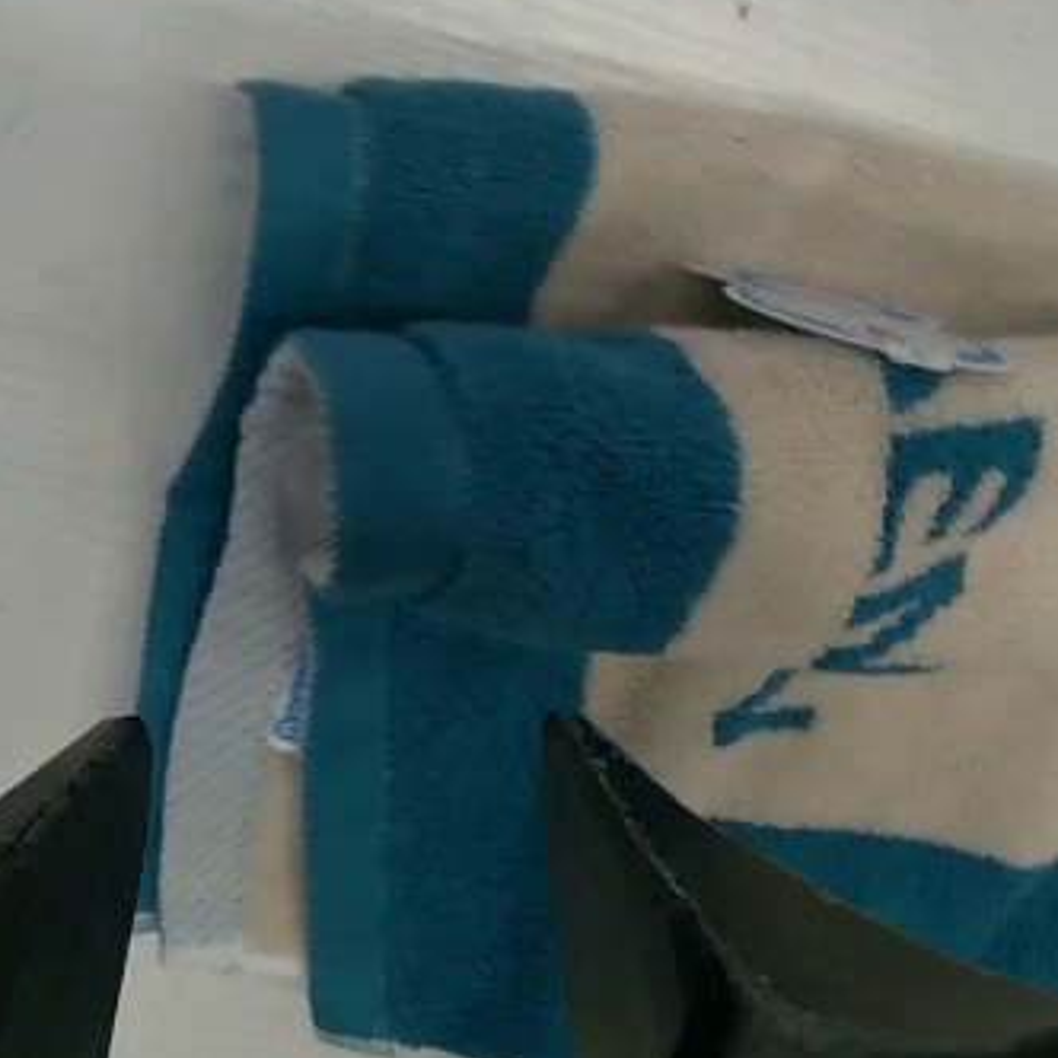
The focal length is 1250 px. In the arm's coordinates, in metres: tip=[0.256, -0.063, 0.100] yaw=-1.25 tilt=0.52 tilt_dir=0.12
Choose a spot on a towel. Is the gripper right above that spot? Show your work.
Towel: at (1027, 651)
Where the gripper would land: (319, 560)
Offset right in the image ≈ 0.116 m
Offset up in the image ≈ -0.014 m
Image right, in the arm's axes = (cos(yaw), sin(yaw)) = (cos(-1.25), sin(-1.25)) = (0.315, -0.949)
Image up, in the arm's axes = (-sin(yaw), cos(yaw)) = (0.949, 0.315)
Move = offset right × image right + offset up × image up = 0.116 × (0.315, -0.949) + (-0.014) × (0.949, 0.315) = (0.023, -0.114) m
Target = tip + move = (0.256, -0.063) + (0.023, -0.114) = (0.279, -0.177) m
Length of the move = √(0.023² + (-0.114)²) = 0.116 m
Lined up (within 0.02 m)? 0.116 ≥ 0.02, so no
